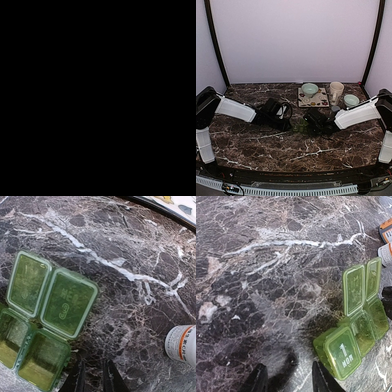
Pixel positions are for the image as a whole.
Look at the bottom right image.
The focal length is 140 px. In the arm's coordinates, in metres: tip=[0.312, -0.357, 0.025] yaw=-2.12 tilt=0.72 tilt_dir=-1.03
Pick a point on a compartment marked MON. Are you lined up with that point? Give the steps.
Compartment marked MON: at (342, 352)
Spot straight below the gripper: (285, 365)
Gap right in the picture ≈ 0.037 m
Gap up in the picture ≈ 0.010 m
Picture right, in the arm's axes = (cos(yaw), sin(yaw)) = (cos(-2.12), sin(-2.12)) = (-0.522, -0.853)
Picture up, in the arm's axes = (-sin(yaw), cos(yaw)) = (0.853, -0.522)
Move = gap right · picture right + gap up · picture up = 0.037 · (-0.522, -0.853) + 0.010 · (0.853, -0.522) = (-0.011, -0.037) m
Goal = tip + move = (0.312, -0.357) + (-0.011, -0.037) = (0.301, -0.394) m
Length of the move = √((-0.011)² + (-0.037)²) = 0.039 m
Lined up (within 0.02 m)? 0.039 ≥ 0.02, so no
